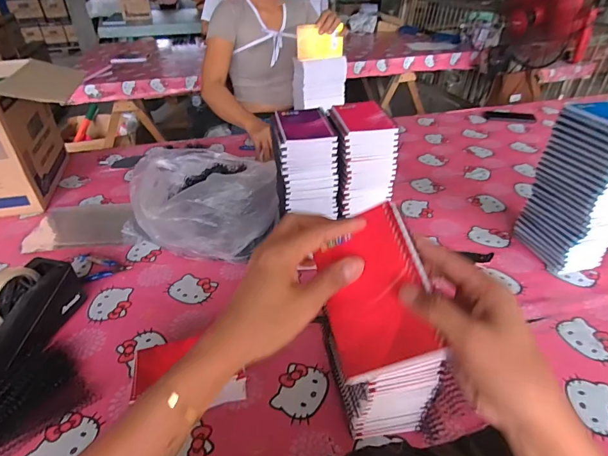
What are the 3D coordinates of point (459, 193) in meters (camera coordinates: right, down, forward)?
(0.413, -0.093, 1.028)

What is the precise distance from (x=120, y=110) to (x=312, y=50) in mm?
1525

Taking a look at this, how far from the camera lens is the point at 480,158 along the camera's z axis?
47.29 inches

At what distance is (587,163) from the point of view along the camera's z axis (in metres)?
0.675

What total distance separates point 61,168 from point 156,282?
64.4cm

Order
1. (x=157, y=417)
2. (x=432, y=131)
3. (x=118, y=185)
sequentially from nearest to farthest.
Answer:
(x=157, y=417) < (x=118, y=185) < (x=432, y=131)

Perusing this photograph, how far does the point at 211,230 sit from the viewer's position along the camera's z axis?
28.50 inches

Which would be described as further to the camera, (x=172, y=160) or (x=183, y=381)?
(x=172, y=160)

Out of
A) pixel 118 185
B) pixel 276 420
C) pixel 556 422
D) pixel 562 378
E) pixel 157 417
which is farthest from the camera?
pixel 118 185

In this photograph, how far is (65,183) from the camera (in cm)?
108.6

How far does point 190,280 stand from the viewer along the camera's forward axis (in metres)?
0.744

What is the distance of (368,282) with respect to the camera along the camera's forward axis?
12.22 inches

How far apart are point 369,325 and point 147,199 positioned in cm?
62.5

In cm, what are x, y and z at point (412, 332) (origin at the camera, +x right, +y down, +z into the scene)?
(8.0, 7.7, 28.4)

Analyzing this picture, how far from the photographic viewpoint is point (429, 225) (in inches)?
35.31

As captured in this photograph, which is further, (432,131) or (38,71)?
(432,131)

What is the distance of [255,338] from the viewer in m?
0.276

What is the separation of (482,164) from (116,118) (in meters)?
1.988

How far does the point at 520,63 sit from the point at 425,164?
156.4 centimetres

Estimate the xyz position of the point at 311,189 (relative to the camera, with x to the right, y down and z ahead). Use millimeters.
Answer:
(11, -65, 647)

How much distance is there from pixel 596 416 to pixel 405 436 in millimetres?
269

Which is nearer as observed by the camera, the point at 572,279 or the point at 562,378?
the point at 562,378

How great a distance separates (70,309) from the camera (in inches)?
25.78
